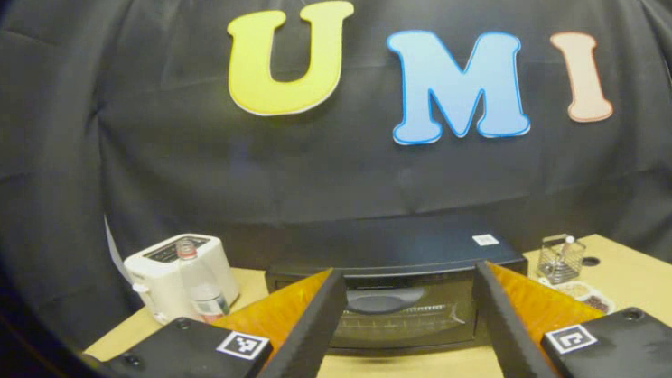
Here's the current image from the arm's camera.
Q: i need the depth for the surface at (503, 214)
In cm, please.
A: About 63.5 centimeters.
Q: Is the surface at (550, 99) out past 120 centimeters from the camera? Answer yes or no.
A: No.
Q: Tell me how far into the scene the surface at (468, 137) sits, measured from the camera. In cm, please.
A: About 62.6 centimeters.
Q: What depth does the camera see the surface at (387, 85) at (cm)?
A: About 64.4 centimeters.
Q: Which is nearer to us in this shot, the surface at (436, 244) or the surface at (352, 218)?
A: The surface at (436, 244).
